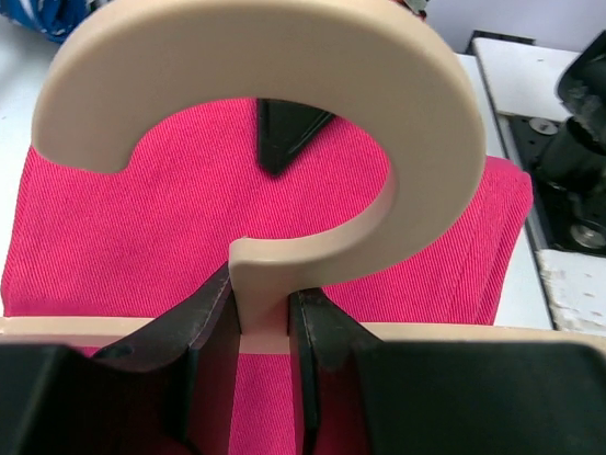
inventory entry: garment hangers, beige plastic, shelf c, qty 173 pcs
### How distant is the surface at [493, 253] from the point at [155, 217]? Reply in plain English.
The actual distance between the point at [155, 217] and the surface at [493, 253] is close to 6.4 inches.

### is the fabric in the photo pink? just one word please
yes

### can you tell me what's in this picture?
a dark gripper is holding a beige hanger by its curved hook, with bright pink fabric and some black equipment behind it.

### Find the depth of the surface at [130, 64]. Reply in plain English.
The estimated depth of the surface at [130, 64] from the camera is 2.7 inches.

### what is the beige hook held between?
it's between the two dark jaws of the gripper.

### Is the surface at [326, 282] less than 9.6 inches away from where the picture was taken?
yes

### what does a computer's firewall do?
filters network traffic

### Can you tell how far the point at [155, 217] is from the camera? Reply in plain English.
From the lens, the point at [155, 217] is about 8.0 inches away.

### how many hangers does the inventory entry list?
173 pcs

